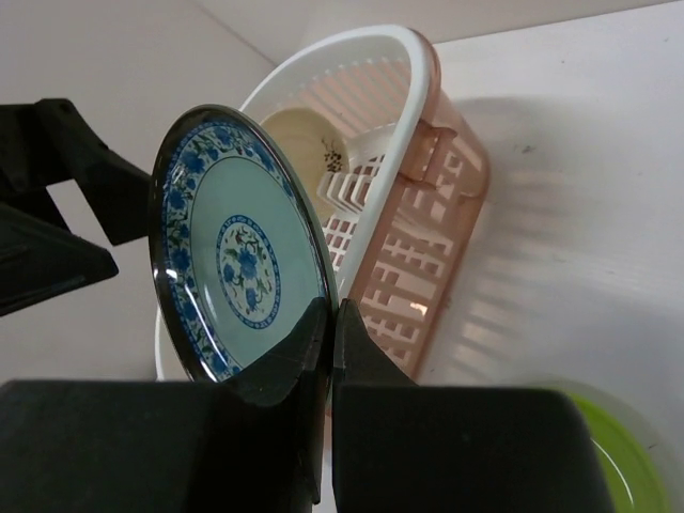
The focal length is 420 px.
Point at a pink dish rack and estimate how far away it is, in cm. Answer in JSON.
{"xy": [409, 198], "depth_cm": 32.4}
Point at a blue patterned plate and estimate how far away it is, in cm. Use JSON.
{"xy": [238, 250], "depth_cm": 19.2}
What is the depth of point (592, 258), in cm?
34.1
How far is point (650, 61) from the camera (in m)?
0.36
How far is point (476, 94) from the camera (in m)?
0.48
